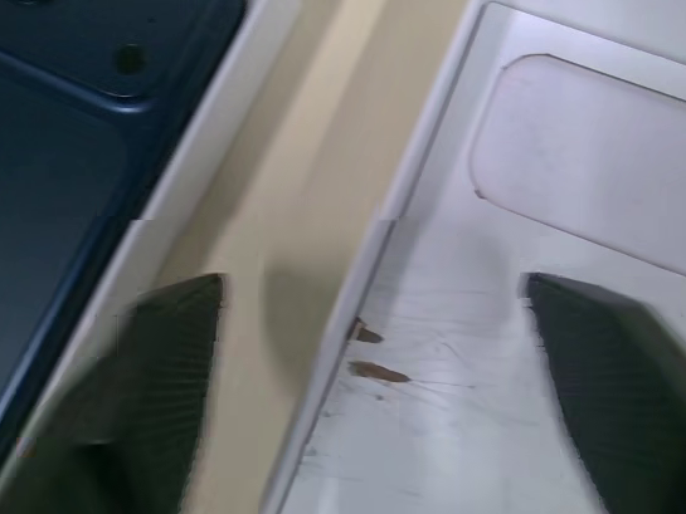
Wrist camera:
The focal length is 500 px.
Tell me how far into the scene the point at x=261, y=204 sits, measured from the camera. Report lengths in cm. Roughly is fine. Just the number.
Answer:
12
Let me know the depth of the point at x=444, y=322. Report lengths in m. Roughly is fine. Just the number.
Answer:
0.12
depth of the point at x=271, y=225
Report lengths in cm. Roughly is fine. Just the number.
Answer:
12
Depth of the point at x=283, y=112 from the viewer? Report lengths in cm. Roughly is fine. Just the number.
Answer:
12
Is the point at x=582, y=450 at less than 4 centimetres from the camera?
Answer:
nope
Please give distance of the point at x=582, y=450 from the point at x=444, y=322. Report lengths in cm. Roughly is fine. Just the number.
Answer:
4
